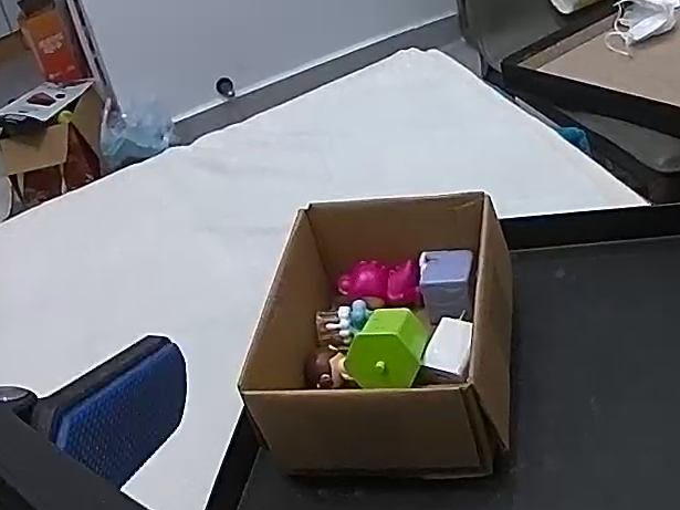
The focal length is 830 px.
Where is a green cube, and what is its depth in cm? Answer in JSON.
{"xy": [383, 355], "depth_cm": 55.5}
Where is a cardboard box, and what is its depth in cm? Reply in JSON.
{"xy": [438, 430], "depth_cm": 47.1}
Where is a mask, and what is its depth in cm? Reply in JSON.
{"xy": [641, 16], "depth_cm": 108.0}
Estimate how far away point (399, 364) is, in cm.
55.5
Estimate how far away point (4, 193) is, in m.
1.813
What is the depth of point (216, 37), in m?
1.869
